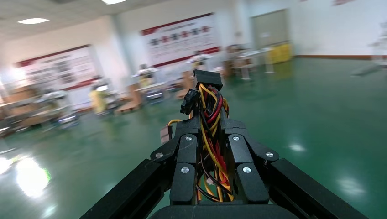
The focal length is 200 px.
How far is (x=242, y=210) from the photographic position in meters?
0.065

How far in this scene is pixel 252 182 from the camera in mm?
83
